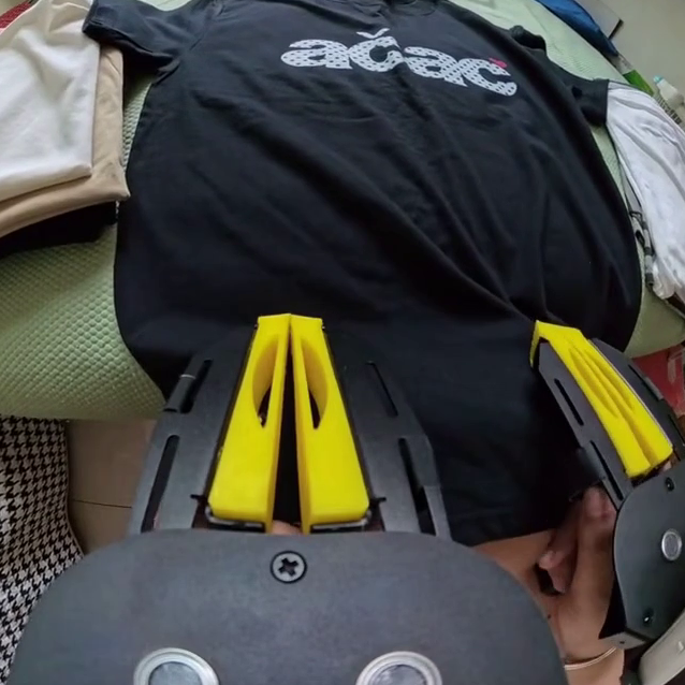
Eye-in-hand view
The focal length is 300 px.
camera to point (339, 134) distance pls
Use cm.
The camera sees point (339, 134) at a depth of 24.4 cm.
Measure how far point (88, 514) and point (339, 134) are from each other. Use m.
The straight-line distance between point (88, 514) and point (339, 134) is 0.946 m.
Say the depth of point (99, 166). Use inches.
The camera sees point (99, 166) at a depth of 6.6 in.
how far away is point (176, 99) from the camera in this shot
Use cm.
The camera sees point (176, 99) at a depth of 22.3 cm.
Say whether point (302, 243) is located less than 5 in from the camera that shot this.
No
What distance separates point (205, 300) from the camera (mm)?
In this image, the depth of point (205, 300) is roughly 209 mm.
